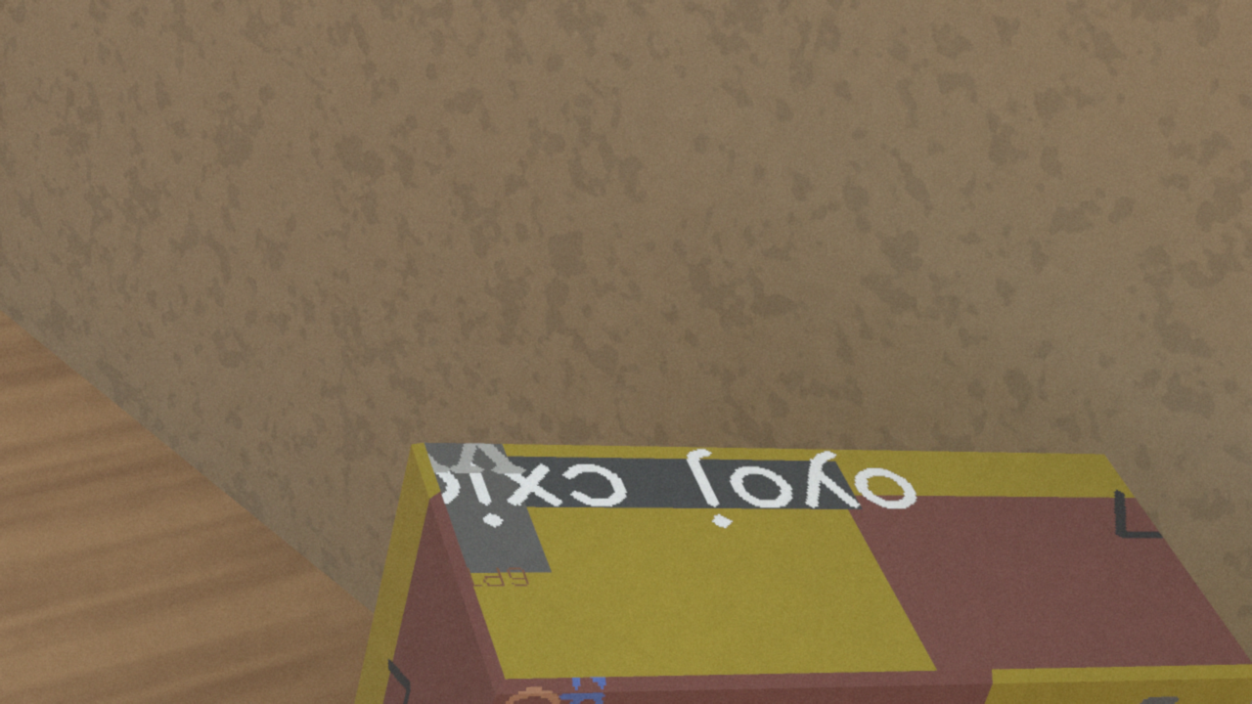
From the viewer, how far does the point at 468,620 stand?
182 millimetres

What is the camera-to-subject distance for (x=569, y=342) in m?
0.283

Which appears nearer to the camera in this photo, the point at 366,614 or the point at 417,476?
the point at 417,476

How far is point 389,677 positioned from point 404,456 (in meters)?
0.107

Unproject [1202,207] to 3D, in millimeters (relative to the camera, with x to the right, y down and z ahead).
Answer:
(54, -14, 222)

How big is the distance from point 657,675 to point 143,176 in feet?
0.561

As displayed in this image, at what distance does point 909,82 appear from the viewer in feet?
0.788

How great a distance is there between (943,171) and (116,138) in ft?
0.450

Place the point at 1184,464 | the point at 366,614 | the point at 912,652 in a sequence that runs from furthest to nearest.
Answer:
the point at 366,614 → the point at 1184,464 → the point at 912,652

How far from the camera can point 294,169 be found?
307 millimetres

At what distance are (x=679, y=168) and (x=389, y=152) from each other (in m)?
0.047

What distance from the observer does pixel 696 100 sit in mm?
259

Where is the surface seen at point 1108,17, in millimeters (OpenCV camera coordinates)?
(45, -31, 223)

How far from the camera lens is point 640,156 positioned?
26.7 centimetres

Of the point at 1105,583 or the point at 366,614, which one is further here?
the point at 366,614

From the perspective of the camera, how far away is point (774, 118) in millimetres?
253

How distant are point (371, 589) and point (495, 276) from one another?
56mm

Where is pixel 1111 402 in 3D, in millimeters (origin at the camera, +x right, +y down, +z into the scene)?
(48, 5, 235)

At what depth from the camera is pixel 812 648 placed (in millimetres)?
187

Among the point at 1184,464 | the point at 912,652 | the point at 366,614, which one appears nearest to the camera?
the point at 912,652

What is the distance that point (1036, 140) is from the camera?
232 millimetres
